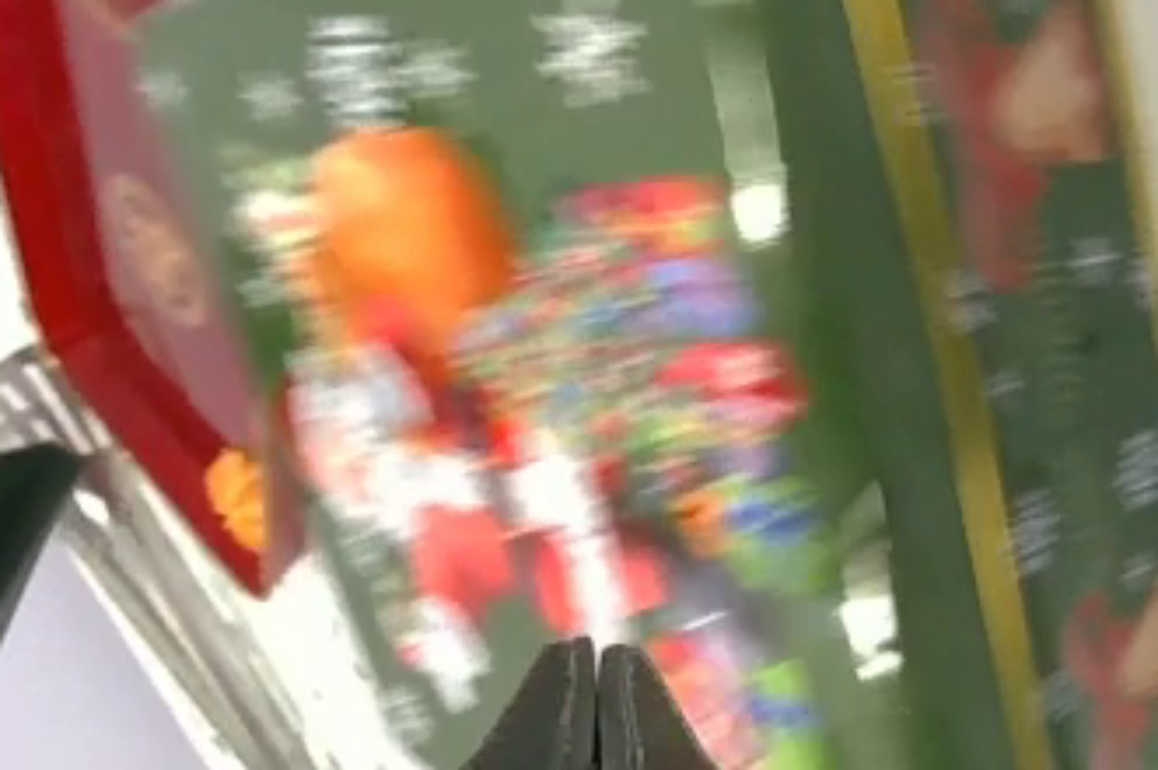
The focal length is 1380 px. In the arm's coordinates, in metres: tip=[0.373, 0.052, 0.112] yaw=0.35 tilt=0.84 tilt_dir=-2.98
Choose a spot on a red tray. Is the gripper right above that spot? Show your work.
Red tray: pixel (61, 61)
Where the gripper would land: (797, 539)
Gap right in the picture ≈ -0.361 m
Gap up in the picture ≈ -0.075 m, after correcting for the viewing angle (in raw pixels, the point is above the landing spot)
Picture right, in the arm's axes = (cos(yaw), sin(yaw)) = (cos(0.35), sin(0.35)) = (0.939, 0.343)
Picture up, in the arm's axes = (-sin(yaw), cos(yaw)) = (-0.343, 0.939)
Move = gap right × picture right + gap up × picture up = -0.361 × (0.939, 0.343) + (-0.075) × (-0.343, 0.939) = (-0.313, -0.194) m
Goal = tip + move = (0.373, 0.052) + (-0.313, -0.194) = (0.060, -0.142) m
Distance to move = √((-0.313)² + (-0.194)²) = 0.368 m
Lined up (within 0.02 m)? 0.368 ≥ 0.02, so no
